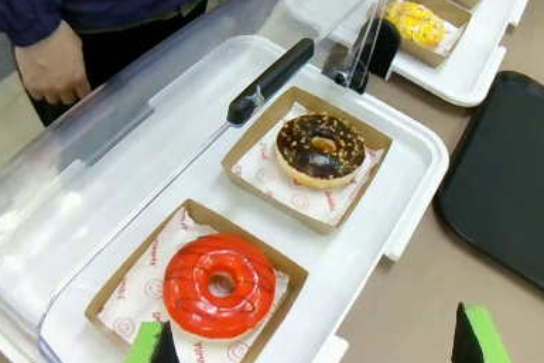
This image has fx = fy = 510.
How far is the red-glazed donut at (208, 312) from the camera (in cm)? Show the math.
Physical size ≈ 9.1 cm
Opposite edges: (164, 286), (274, 286)
Size in the image = 274 − 164 = 110 px
Distance = focal length × physical size ÷ size in the image = 510 × 9.1 ÷ 110 = 42.2 cm
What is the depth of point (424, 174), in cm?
54.7
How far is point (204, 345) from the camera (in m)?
0.41
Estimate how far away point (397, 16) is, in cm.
69.1
